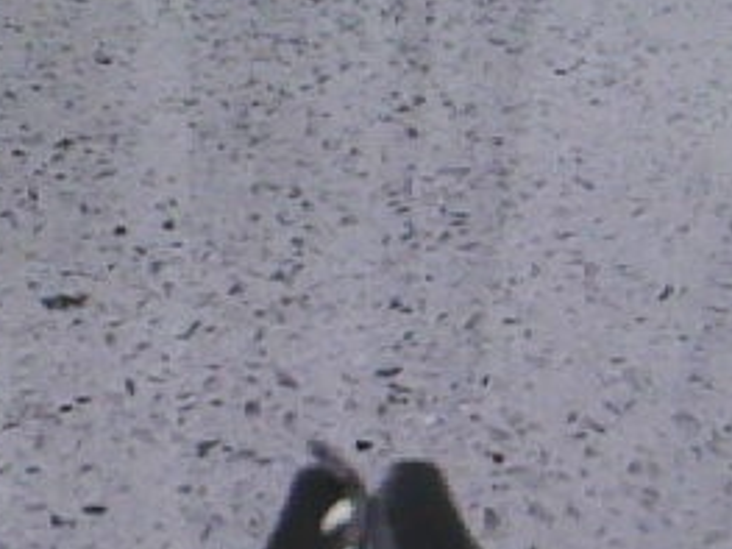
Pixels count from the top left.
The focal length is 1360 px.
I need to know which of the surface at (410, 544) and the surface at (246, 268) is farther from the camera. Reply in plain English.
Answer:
The surface at (246, 268), it's more distant.
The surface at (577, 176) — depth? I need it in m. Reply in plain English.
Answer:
It's roughly 0.229 m from the lens.
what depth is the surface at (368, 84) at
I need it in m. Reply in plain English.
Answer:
Its depth is about 0.247 m.
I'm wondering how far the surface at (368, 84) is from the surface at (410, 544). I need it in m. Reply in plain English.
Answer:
Roughly 0.159 m in a straight line.
